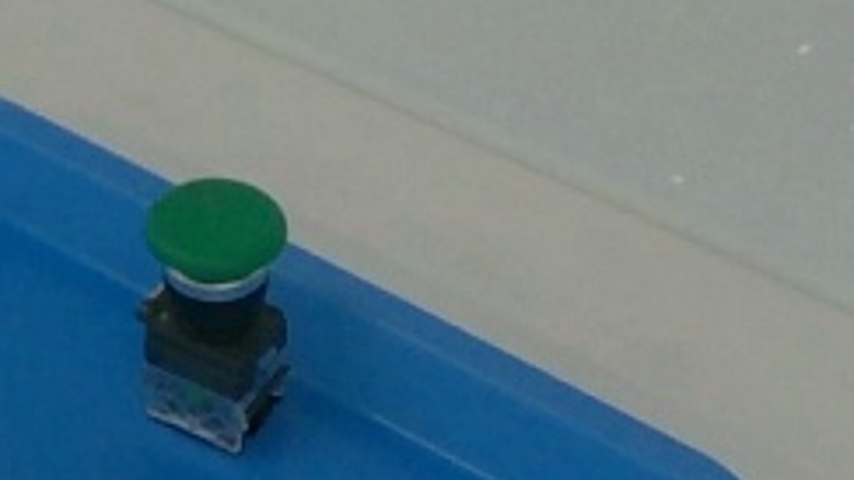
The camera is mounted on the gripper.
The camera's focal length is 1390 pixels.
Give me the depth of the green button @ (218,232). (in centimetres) About 37 cm.
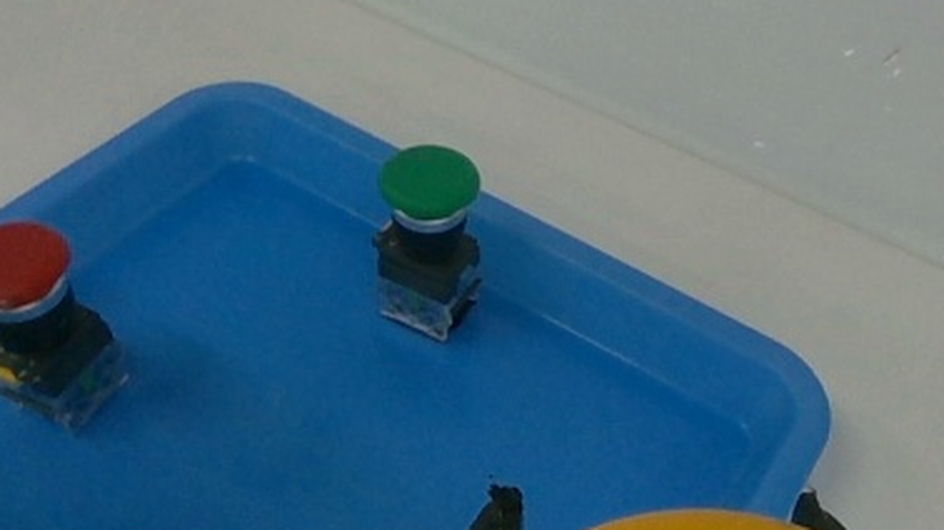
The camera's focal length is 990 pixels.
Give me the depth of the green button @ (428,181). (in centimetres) About 37 cm.
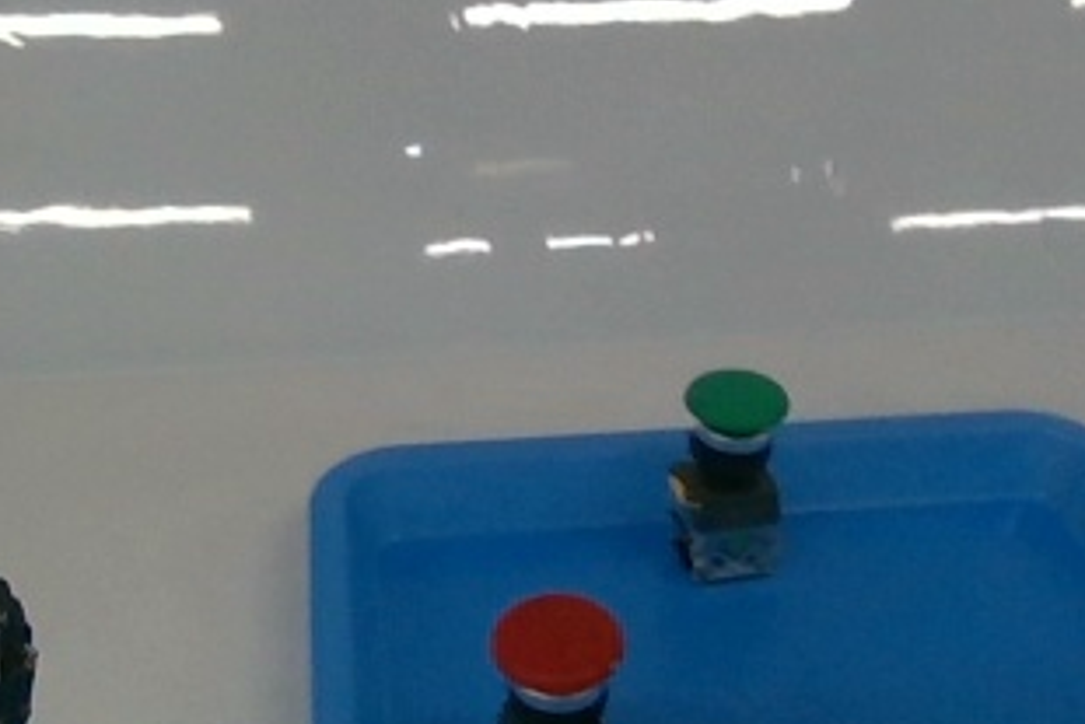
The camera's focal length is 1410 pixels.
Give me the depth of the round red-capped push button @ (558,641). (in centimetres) About 40 cm.
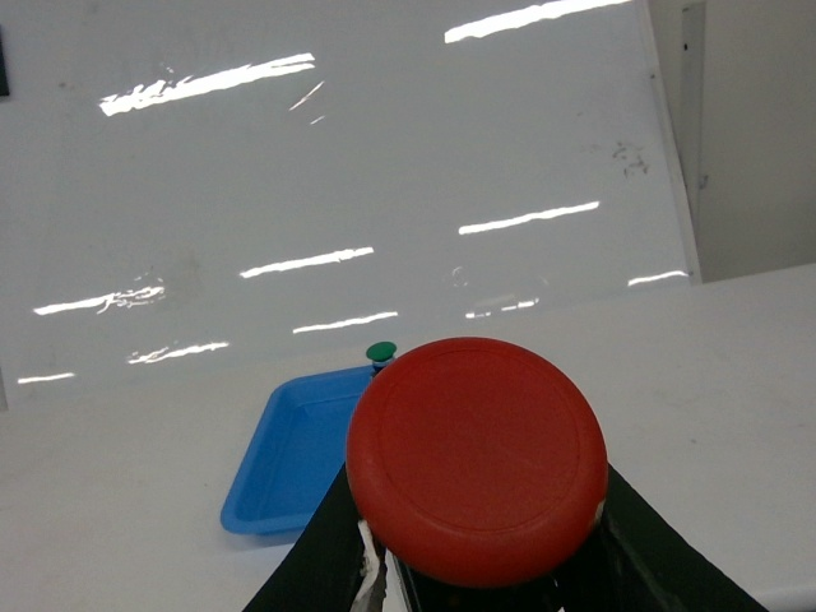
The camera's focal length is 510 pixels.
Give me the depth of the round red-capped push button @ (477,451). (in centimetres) About 7 cm.
